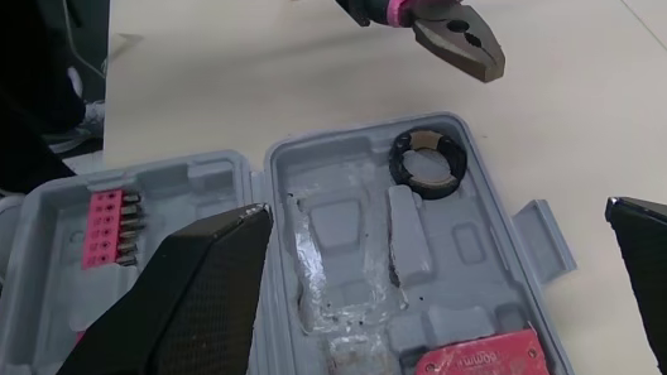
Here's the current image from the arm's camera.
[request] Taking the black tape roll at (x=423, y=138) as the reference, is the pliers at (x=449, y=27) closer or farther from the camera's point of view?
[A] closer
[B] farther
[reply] A
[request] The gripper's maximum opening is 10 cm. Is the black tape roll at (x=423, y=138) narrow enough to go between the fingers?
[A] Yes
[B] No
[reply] A
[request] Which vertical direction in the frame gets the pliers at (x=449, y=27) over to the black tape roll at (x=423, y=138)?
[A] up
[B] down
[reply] B
